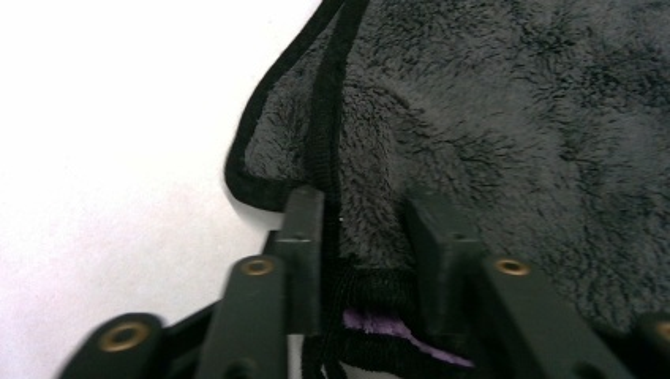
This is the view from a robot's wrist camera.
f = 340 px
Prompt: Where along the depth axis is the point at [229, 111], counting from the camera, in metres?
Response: 0.134 m

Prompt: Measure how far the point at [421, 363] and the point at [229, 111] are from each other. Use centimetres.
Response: 10.8 cm

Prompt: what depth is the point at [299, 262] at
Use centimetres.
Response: 7.2 cm

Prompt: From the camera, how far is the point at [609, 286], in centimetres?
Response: 8.4 cm

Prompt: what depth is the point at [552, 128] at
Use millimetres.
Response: 106 mm

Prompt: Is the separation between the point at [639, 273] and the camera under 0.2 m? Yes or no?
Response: Yes

